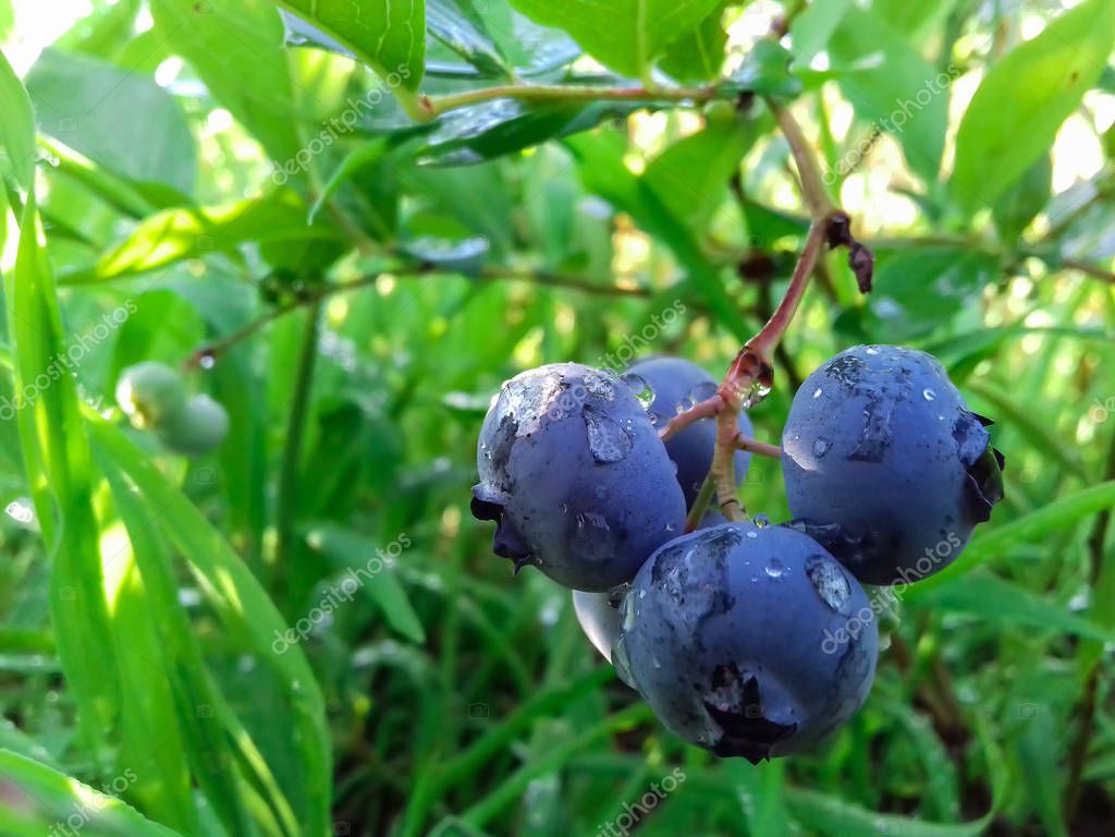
A gripper closing on the blueberry at 747,640 needs an opening of about 15 millimetres.
The real width of the blueberry cluster at 735,583 is roughly 32 millimetres.
The depth of the unripe green berry at 150,393 is 156 millimetres.
